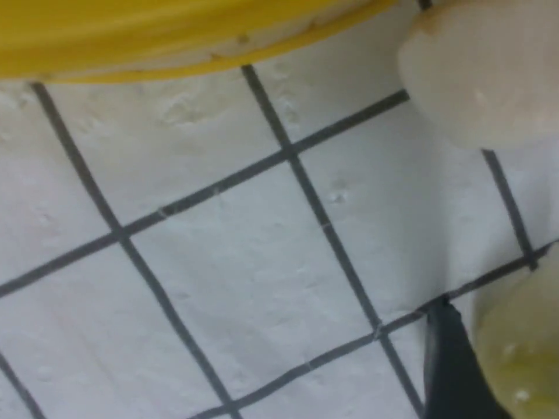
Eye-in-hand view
Q: Could you work out the distance between pixel (x=108, y=213) and the yellowish dumpling at (x=536, y=349)?
(A) 5.4 centimeters
(B) 2.9 centimeters
(C) 1.6 centimeters
(D) 10.0 centimeters
A: (D)
Q: Estimate the distance between the camera and pixel (x=73, y=192).
(A) 6.6 centimeters
(B) 12.1 centimeters
(C) 22.2 centimeters
(D) 3.6 centimeters
A: (B)
Q: For this image, determine the depth of the yellowish dumpling at (x=536, y=349).
(A) 2.4 centimeters
(B) 24.9 centimeters
(C) 5.2 centimeters
(D) 11.3 centimeters
A: (D)
Q: How far is pixel (x=112, y=252) located from pixel (x=194, y=114)?
(A) 2.4 centimeters
(B) 5.5 centimeters
(C) 1.6 centimeters
(D) 3.6 centimeters
A: (D)
Q: Can you tell how far pixel (x=20, y=133) is from the camera?
(A) 6.7 centimeters
(B) 3.8 centimeters
(C) 21.0 centimeters
(D) 11.9 centimeters
A: (D)
